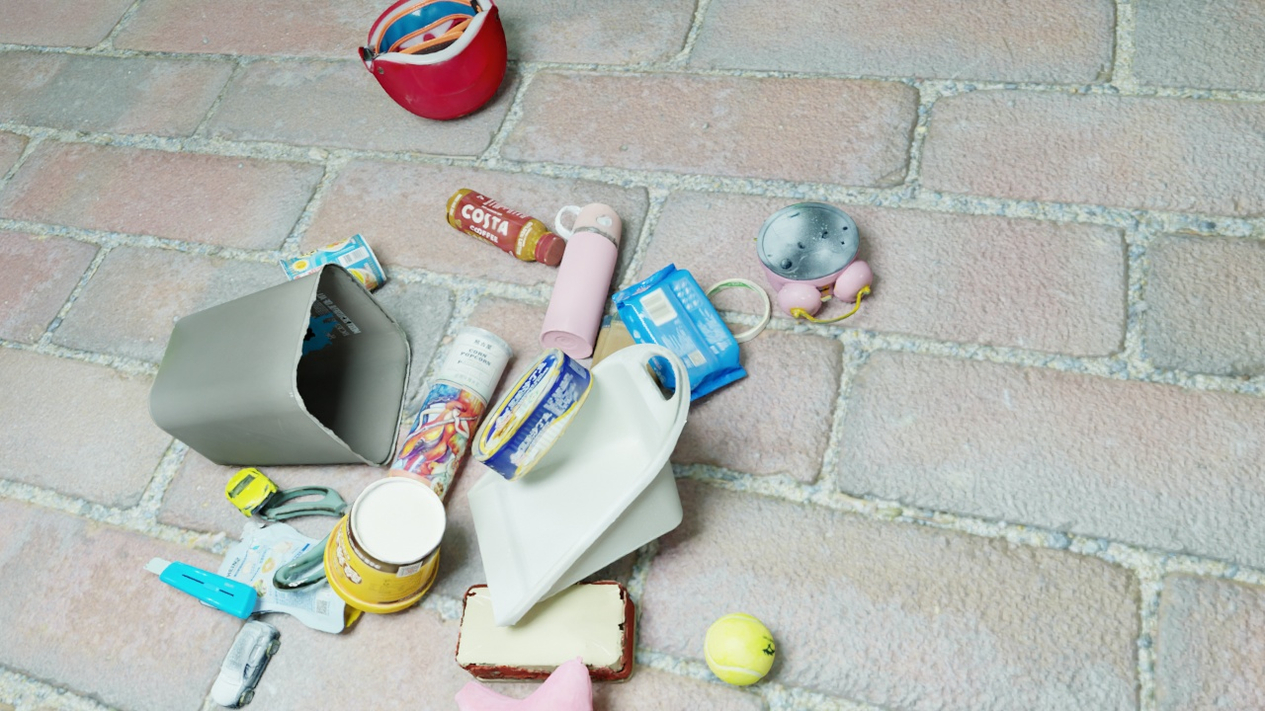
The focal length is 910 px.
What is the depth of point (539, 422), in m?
0.94
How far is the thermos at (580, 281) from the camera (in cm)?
111.1
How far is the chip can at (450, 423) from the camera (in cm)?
104.3
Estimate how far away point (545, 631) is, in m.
0.85
